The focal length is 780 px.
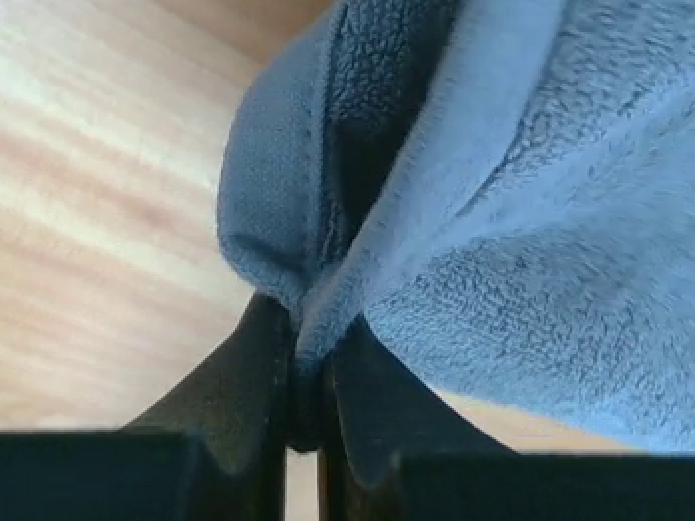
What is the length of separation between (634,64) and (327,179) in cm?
7.1

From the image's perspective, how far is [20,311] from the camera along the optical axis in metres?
0.202

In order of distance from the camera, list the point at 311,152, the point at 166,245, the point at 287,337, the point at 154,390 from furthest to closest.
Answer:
the point at 154,390 → the point at 166,245 → the point at 311,152 → the point at 287,337

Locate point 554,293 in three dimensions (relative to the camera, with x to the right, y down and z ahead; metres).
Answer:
(0.051, 0.008, 0.196)

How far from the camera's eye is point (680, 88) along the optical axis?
16.7 centimetres

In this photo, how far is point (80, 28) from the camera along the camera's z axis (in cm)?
15.7

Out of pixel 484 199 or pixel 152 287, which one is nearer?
pixel 484 199

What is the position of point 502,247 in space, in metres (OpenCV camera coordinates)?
(0.037, -0.003, 0.187)

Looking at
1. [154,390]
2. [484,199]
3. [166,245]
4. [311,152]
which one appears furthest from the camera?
[154,390]

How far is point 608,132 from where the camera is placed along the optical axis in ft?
0.545

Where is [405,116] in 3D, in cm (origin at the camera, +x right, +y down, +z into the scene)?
(1.0, -2.6, 13.8)

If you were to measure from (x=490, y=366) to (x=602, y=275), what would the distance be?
0.118 ft

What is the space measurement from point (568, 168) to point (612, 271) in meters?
0.039

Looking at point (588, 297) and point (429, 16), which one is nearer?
point (429, 16)

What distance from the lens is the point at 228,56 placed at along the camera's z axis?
16.5cm

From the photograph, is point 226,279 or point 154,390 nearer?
point 226,279

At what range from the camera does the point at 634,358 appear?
0.689 ft

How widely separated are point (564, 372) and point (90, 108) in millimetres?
135

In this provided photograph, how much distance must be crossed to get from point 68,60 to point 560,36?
103 millimetres

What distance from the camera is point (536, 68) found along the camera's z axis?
15.3 cm

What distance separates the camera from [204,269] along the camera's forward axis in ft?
0.660

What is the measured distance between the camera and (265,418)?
8.4 cm

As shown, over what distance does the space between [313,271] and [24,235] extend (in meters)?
0.090
